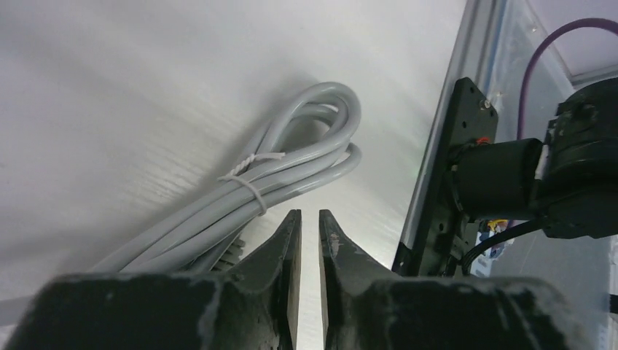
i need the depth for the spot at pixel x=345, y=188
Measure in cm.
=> roughly 21.1 cm
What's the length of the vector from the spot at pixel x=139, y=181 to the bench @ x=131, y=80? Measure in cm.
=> roughly 4.6 cm
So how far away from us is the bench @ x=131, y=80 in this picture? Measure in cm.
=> roughly 14.2 cm
